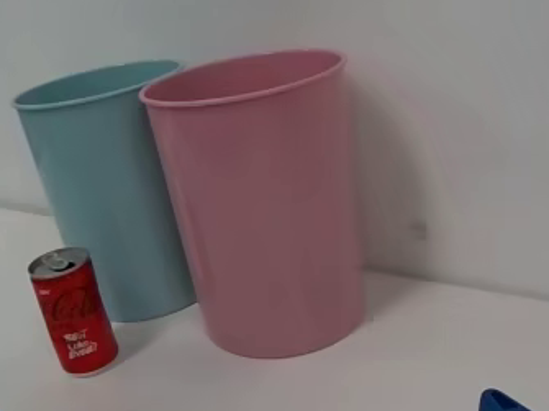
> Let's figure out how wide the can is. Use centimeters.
5.0 cm.
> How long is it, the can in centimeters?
10.9 cm.
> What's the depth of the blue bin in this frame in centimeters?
57.1 cm.
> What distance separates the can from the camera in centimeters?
53.2 cm.
